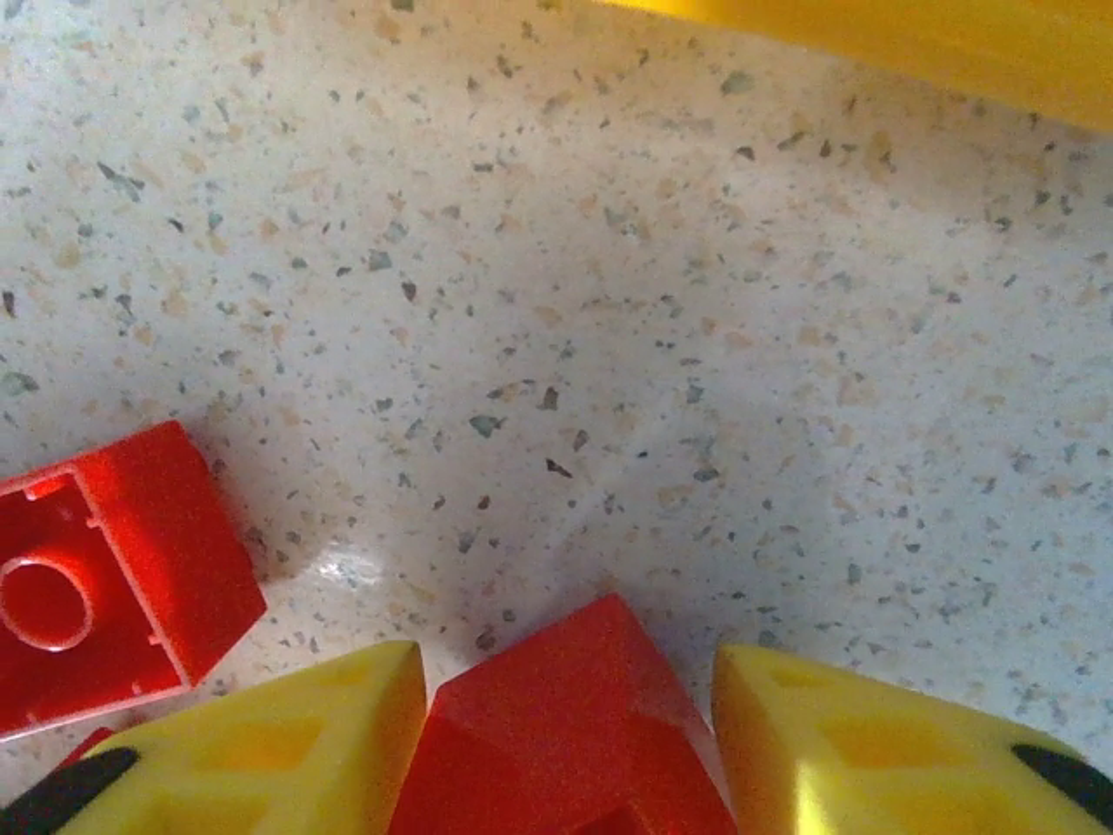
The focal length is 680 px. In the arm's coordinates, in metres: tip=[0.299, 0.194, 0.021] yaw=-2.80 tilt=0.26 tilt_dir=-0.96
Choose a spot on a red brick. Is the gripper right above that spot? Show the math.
Red brick: pixel (557, 731)
Going straight down, the gripper lands at: (569, 677)
Offset right in the image ~ -0.001 m
Offset up in the image ~ -0.001 m
Image right, in the arm's axes = (cos(yaw), sin(yaw)) = (cos(-2.80), sin(-2.80)) = (-0.942, -0.335)
Image up, in the arm's axes = (-sin(yaw), cos(yaw)) = (0.335, -0.942)
Move = offset right * image right + offset up * image up = -0.001 * (-0.942, -0.335) + (-0.001) * (0.335, -0.942) = (0.001, 0.001) m
Goal = tip + move = (0.299, 0.194) + (0.001, 0.001) = (0.300, 0.195) m
Length of the move = sqrt(0.001**2 + 0.001**2) = 0.001 m
Lined up (within 0.02 m)? 0.001 < 0.02, so yes
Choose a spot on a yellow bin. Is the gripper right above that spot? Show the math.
Yellow bin: pixel (905, 44)
Going straight down, the gripper lands at: (569, 677)
Offset right in the image ~ 0.030 m
Offset up in the image ~ 0.071 m
Image right, in the arm's axes = (cos(yaw), sin(yaw)) = (cos(-2.80), sin(-2.80)) = (-0.942, -0.335)
Image up, in the arm's axes = (-sin(yaw), cos(yaw)) = (0.335, -0.942)
Move = offset right * image right + offset up * image up = 0.030 * (-0.942, -0.335) + 0.071 * (0.335, -0.942) = (-0.004, -0.077) m
Goal = tip + move = (0.299, 0.194) + (-0.004, -0.077) = (0.295, 0.117) m
Length of the move = sqrt((-0.004)**2 + (-0.077)**2) = 0.077 m
Lined up (within 0.02 m)? 0.077 >= 0.02, so no
